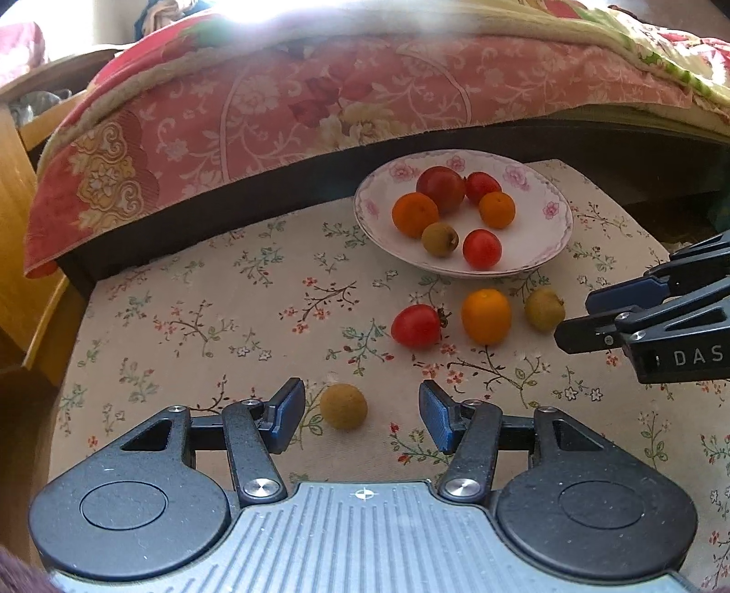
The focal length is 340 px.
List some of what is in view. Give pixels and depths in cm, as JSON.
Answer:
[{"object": "red tomato", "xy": [416, 326], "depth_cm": 20.1}, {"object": "white flowered plate", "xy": [461, 272], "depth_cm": 20.9}, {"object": "pink floral quilt", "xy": [283, 119], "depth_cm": 27.2}, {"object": "tan longan", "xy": [342, 405], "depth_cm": 17.4}, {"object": "yellow-green fruit", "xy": [544, 309], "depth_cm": 19.6}]

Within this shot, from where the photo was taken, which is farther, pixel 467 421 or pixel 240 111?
pixel 240 111

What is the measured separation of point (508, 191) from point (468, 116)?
90 mm

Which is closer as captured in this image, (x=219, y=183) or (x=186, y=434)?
(x=186, y=434)

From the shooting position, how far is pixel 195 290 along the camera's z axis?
0.898 feet

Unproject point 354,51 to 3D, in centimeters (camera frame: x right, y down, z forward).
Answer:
(-0.9, -23.8, 25.2)

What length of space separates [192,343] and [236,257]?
95mm

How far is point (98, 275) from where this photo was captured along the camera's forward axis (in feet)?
0.992

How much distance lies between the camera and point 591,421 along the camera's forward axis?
163mm

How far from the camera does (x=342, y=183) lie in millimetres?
325

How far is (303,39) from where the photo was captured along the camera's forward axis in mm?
239

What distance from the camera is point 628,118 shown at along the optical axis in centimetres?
33.8

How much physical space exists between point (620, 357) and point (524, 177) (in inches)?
7.41

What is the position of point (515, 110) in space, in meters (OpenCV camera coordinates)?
(0.165, -0.215, 0.301)

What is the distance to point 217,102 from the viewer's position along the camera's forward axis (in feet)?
0.821

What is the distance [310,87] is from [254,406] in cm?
28.3

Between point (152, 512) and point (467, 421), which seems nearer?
point (152, 512)

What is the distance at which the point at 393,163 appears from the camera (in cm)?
30.9
